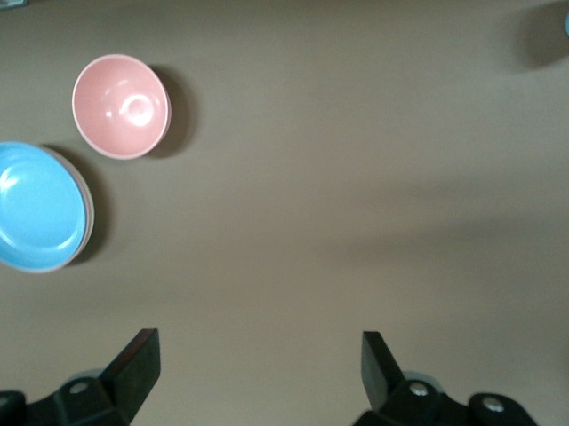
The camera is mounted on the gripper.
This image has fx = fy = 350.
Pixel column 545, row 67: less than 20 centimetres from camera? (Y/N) N.
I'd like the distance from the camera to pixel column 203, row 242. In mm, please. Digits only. 547
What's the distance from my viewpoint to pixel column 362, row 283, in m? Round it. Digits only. 0.54
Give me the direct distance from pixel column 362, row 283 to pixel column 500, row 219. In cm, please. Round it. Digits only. 23
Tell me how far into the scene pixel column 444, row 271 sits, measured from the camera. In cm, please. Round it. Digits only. 53
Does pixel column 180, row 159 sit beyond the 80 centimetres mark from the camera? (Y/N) N.
